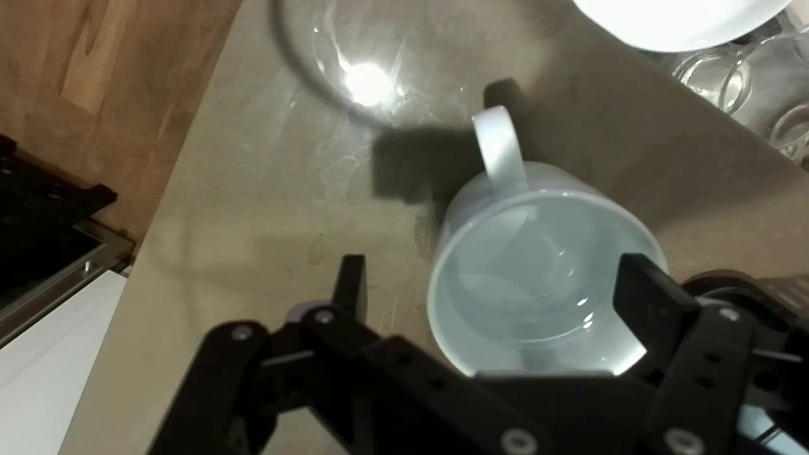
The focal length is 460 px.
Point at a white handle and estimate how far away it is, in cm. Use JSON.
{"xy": [495, 133], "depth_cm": 16.7}
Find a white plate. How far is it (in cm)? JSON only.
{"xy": [661, 26], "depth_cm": 30.2}
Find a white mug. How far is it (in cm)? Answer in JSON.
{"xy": [538, 236], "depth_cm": 22.4}
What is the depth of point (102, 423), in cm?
31.5
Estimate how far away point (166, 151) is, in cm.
118.8
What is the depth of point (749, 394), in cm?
11.2
